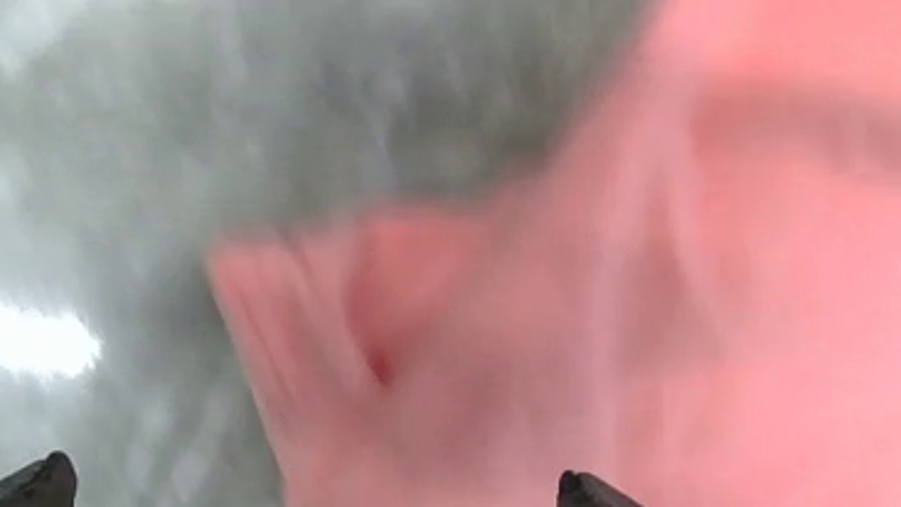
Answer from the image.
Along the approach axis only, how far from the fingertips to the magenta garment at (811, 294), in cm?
8.9 cm in the pointing direction.
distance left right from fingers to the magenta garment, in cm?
Roughly 12.0 cm to the right for the magenta garment.
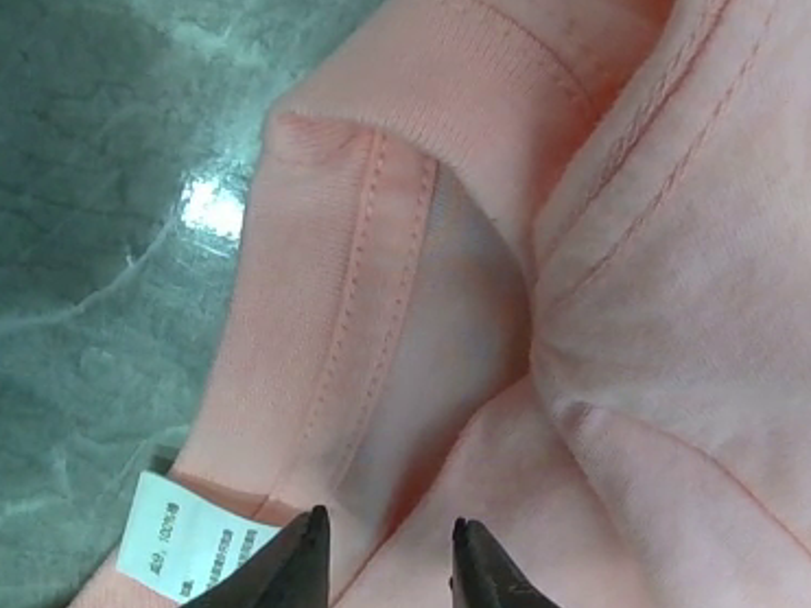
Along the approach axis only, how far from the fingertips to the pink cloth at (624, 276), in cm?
2.1 cm in the pointing direction.
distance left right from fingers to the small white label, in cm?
Roughly 4.1 cm to the left for the small white label.
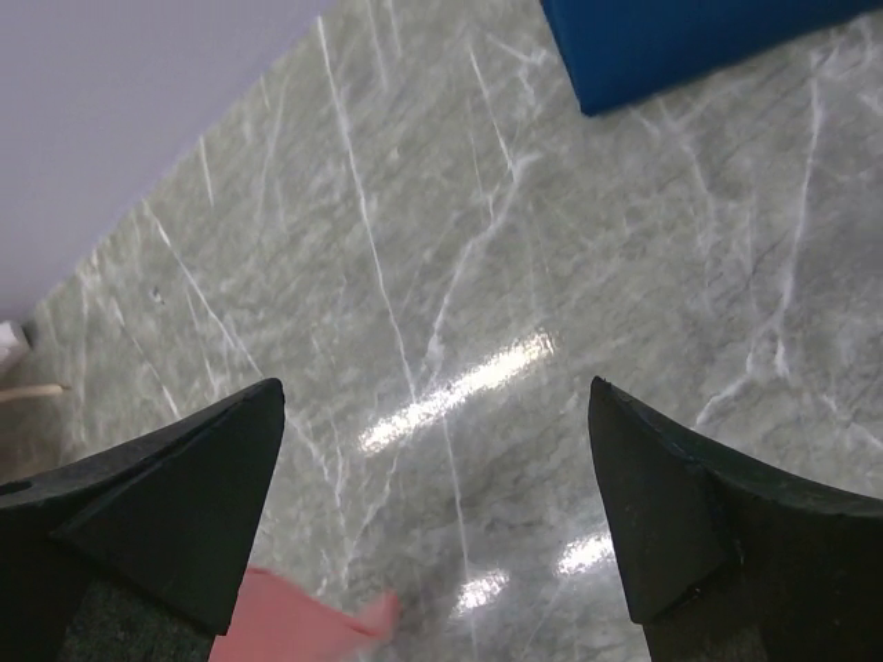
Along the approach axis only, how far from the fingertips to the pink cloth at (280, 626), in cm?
1.5 cm in the pointing direction.
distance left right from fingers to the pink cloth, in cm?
Roughly 14.0 cm to the left for the pink cloth.
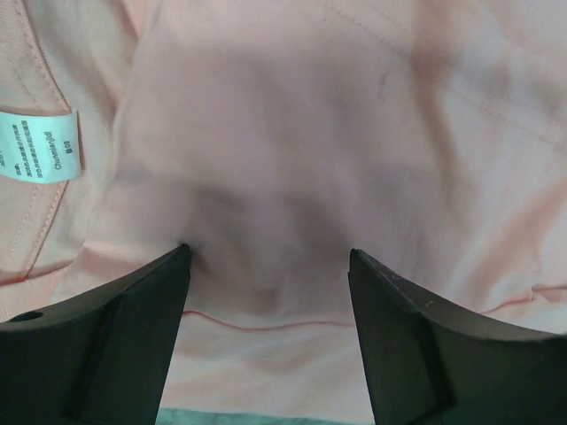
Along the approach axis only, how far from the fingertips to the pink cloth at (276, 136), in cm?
2.3 cm in the pointing direction.
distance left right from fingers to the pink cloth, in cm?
Roughly 0.4 cm to the right for the pink cloth.
